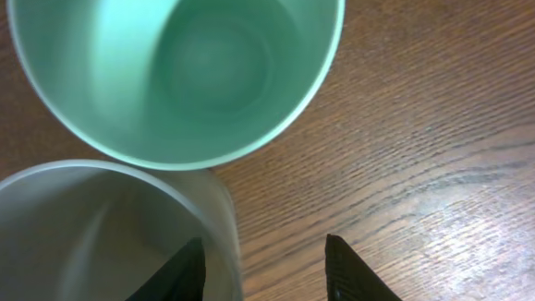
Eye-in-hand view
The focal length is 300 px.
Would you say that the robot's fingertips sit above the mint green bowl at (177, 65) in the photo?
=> no
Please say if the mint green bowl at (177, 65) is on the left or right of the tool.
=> left
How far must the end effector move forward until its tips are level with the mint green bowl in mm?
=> 81
